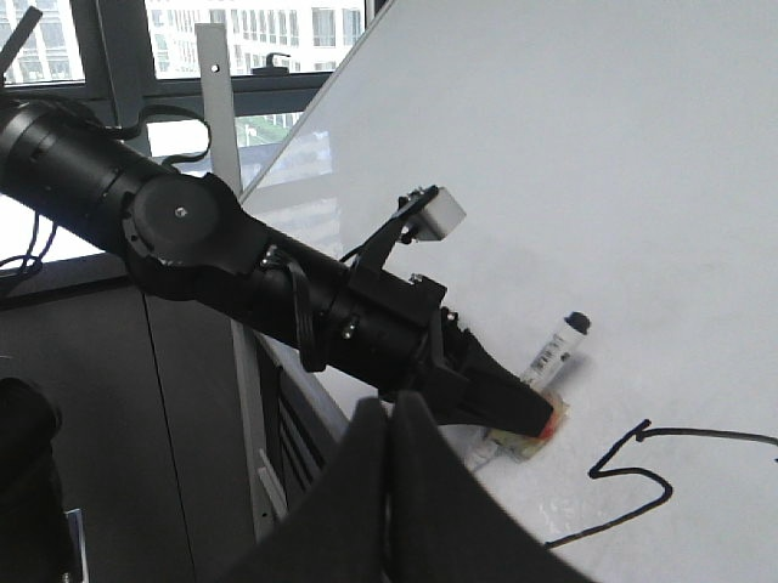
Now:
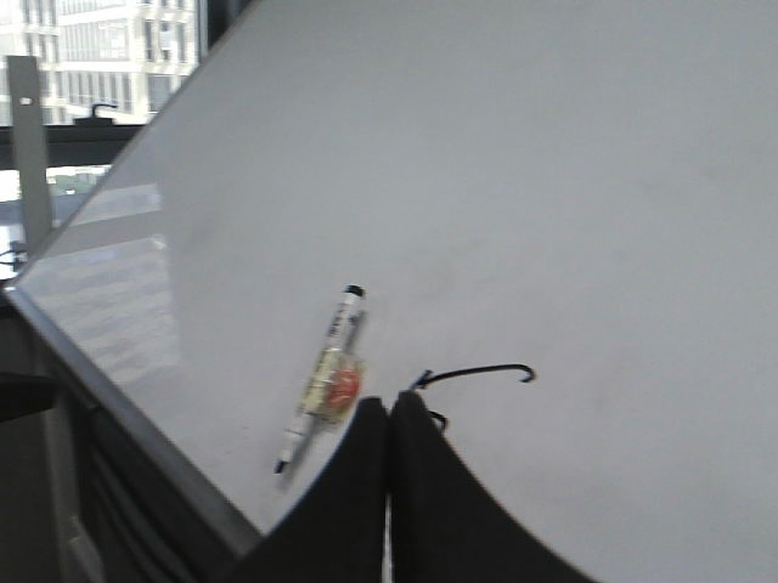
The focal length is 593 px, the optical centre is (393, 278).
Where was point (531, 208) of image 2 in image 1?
out of view
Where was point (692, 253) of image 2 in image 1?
out of view
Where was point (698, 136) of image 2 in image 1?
out of view
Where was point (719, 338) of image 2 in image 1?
out of view
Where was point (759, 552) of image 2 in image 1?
out of view
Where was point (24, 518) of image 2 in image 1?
[219, 443]
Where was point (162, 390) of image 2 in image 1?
[344, 372]
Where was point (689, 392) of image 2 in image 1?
out of view
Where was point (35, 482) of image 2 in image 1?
[228, 414]
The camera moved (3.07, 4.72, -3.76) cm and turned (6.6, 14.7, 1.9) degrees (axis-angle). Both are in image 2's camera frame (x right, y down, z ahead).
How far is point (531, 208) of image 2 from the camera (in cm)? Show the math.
In image 1: out of view, so can't triangulate
Estimated depth ≈ 40.1 cm
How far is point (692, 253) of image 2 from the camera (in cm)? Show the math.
In image 1: out of view, so can't triangulate
Estimated depth ≈ 32.5 cm
